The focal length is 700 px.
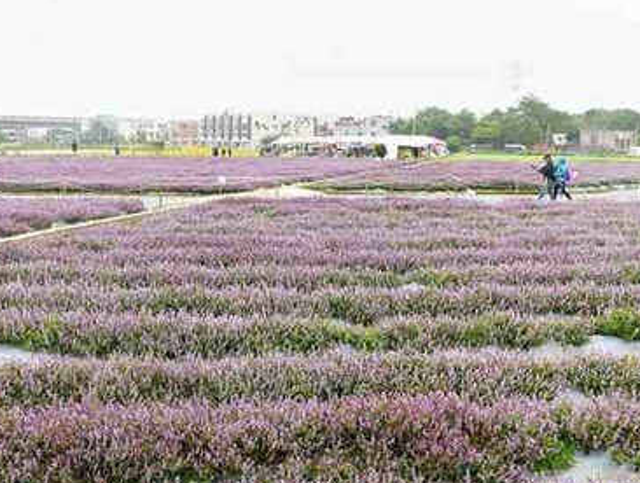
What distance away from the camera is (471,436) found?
463 centimetres

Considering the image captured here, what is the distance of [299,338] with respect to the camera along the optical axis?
7125 millimetres

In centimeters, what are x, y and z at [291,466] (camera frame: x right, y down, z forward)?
(-18, 133, 416)

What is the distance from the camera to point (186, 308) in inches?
330

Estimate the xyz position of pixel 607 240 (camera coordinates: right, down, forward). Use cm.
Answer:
(573, -2, 1461)

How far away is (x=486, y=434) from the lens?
4.63 m

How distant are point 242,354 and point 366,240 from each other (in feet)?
24.8

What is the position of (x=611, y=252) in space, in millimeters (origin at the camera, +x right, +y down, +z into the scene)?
(5153, 198, 12998)

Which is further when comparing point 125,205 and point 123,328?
point 125,205

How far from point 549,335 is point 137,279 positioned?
568cm

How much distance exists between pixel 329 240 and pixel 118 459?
32.6ft

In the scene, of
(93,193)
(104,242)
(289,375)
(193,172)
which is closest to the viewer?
(289,375)

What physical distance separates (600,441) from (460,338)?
266cm

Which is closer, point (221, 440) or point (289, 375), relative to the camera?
point (221, 440)

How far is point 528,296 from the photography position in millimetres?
9168

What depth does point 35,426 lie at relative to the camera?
4.37 metres

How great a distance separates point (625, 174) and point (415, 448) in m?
49.7

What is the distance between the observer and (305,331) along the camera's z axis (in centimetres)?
723

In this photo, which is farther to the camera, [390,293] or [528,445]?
[390,293]

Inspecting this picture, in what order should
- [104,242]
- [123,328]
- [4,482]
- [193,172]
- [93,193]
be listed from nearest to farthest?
1. [4,482]
2. [123,328]
3. [104,242]
4. [93,193]
5. [193,172]

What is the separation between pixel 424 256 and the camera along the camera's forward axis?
12.3 m

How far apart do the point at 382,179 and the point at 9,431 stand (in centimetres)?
3406

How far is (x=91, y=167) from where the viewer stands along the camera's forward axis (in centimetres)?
5069
